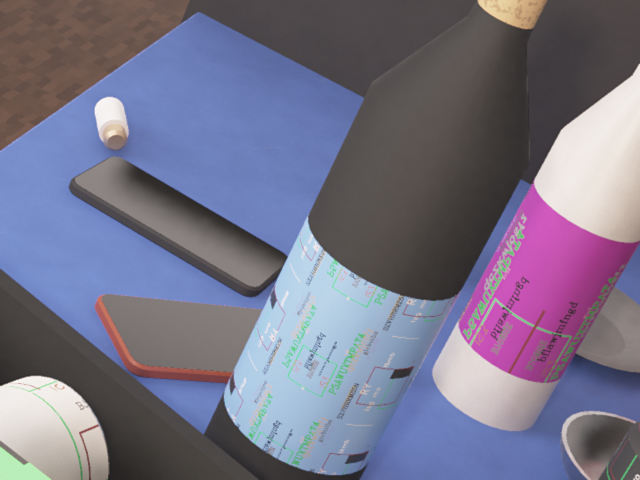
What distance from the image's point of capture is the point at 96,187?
3.719ft

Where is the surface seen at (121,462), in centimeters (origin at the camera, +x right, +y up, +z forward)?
(-9.7, -10.8, 83.3)

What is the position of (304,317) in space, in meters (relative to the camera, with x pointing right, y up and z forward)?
(-0.008, -0.039, 0.863)

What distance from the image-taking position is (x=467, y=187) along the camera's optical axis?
0.82 metres

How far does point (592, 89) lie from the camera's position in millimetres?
1443

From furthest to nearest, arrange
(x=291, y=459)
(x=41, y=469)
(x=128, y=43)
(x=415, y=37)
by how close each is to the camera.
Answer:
1. (x=128, y=43)
2. (x=415, y=37)
3. (x=291, y=459)
4. (x=41, y=469)

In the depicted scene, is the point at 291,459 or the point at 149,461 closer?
the point at 149,461

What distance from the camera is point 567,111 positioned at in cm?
145.5

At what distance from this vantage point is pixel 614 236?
1.03 metres

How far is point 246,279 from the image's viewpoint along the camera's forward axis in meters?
1.11

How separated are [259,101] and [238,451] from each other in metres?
0.54

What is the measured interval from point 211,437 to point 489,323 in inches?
9.17

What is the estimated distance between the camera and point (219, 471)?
80.1cm

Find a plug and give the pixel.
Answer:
[112, 123]

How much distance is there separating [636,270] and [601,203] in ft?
1.34

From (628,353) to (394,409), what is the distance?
0.41 m

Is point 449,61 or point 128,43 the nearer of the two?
point 449,61

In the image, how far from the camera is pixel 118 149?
120.2 centimetres
